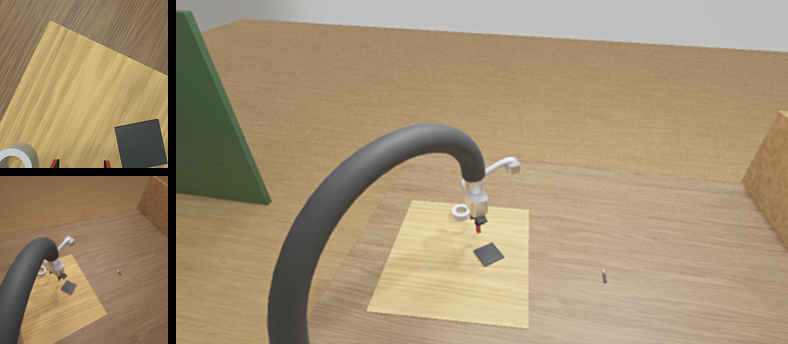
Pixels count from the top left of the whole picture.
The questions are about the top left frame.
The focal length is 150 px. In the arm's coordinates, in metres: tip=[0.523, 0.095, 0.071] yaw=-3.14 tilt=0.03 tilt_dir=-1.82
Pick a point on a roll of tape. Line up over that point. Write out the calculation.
Roll of tape: pixel (18, 152)
Going straight down, the gripper lands at: (83, 151)
Gap right in the picture ≈ -0.075 m
Gap up in the picture ≈ 0.006 m
Picture right, in the arm's axes = (cos(yaw), sin(yaw)) = (cos(-3.14), sin(-3.14)) = (-1.000, -0.002)
Picture up, in the arm's axes = (-sin(yaw), cos(yaw)) = (0.002, -1.000)
Move = gap right × picture right + gap up × picture up = -0.075 × (-1.000, -0.002) + 0.006 × (0.002, -1.000) = (0.075, -0.006) m
Goal = tip + move = (0.523, 0.095) + (0.075, -0.006) = (0.598, 0.089) m
Distance to move = √(0.075² + (-0.006)²) = 0.075 m
Lined up before the move (within 0.02 m)? 0.075 ≥ 0.02, so no
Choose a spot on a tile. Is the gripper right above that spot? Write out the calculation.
Tile: pixel (141, 144)
Going straight down, the gripper lands at: (83, 151)
Gap right in the picture ≈ 0.074 m
Gap up in the picture ≈ 0.012 m
Picture right, in the arm's axes = (cos(yaw), sin(yaw)) = (cos(-3.14), sin(-3.14)) = (-1.000, -0.002)
Picture up, in the arm's axes = (-sin(yaw), cos(yaw)) = (0.002, -1.000)
Move = gap right × picture right + gap up × picture up = 0.074 × (-1.000, -0.002) + 0.012 × (0.002, -1.000) = (-0.074, -0.012) m
Goal = tip + move = (0.523, 0.095) + (-0.074, -0.012) = (0.449, 0.083) m
Distance to move = √((-0.074)² + (-0.012)²) = 0.075 m
Lined up (within 0.02 m)? 0.075 ≥ 0.02, so no
